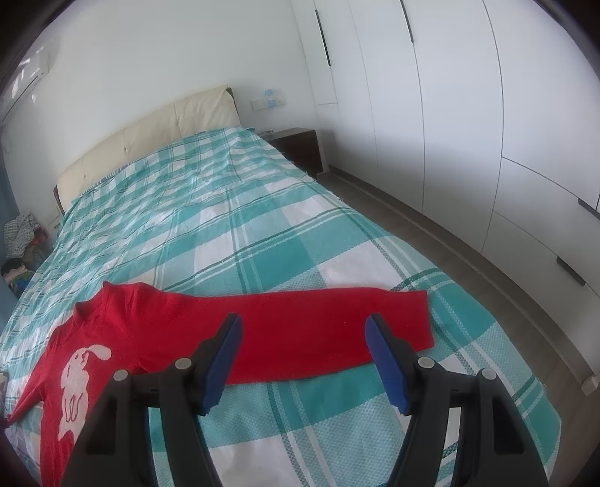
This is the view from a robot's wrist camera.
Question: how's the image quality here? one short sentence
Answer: Evenly lit but a bit hazy and soft, with wide-angle distortion and dark corners.

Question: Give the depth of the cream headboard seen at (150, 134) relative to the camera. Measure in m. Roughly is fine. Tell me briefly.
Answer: I'd say 1.16 m.

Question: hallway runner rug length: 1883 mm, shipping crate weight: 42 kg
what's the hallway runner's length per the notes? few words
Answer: 1883 mm

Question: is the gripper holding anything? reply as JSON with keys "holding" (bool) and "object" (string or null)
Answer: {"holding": false, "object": null}

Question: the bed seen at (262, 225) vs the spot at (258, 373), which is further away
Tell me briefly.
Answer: My answer is the bed seen at (262, 225).

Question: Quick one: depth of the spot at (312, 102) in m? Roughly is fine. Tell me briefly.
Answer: 1.63 m or so.

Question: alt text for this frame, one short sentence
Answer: A robot gripper is poised over a red top with a white animal design, laid out on a bed in a bedroom.

